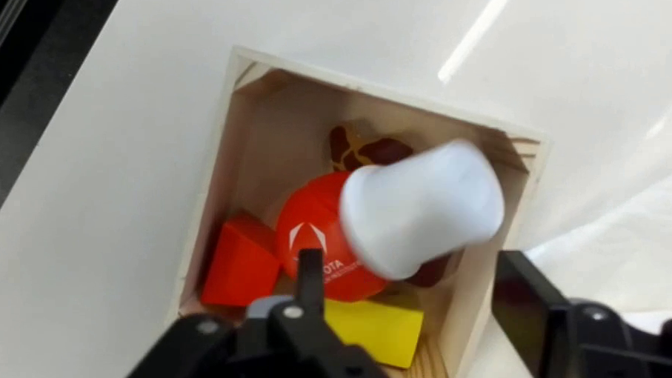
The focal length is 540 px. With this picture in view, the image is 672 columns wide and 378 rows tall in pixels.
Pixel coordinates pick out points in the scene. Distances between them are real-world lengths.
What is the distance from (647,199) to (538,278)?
156 mm

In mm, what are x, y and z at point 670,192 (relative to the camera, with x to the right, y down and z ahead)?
(158, 2, 267)

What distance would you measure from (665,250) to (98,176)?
287 millimetres

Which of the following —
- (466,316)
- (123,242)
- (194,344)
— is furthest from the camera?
(123,242)

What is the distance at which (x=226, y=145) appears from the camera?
235mm

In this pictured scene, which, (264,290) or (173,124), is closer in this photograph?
(264,290)

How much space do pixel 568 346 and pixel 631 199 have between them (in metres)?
0.180

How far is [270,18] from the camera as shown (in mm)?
273

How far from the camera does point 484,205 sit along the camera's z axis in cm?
21.3

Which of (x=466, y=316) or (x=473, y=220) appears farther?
(x=466, y=316)

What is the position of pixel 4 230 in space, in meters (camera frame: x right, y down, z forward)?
(-0.185, 0.023, 0.293)

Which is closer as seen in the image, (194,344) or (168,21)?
(194,344)

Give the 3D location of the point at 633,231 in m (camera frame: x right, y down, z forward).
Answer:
(0.142, 0.021, 0.268)

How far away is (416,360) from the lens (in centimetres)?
26.5

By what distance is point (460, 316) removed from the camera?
251 mm

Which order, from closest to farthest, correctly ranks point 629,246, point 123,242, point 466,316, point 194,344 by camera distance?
point 194,344, point 466,316, point 629,246, point 123,242

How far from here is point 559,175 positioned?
0.912ft

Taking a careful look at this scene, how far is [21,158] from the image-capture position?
12.83 inches

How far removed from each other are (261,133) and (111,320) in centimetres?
13.7

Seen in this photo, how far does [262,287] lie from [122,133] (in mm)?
114

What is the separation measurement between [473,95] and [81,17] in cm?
23.0

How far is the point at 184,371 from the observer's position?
0.321 ft

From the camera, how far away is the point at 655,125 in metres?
0.273
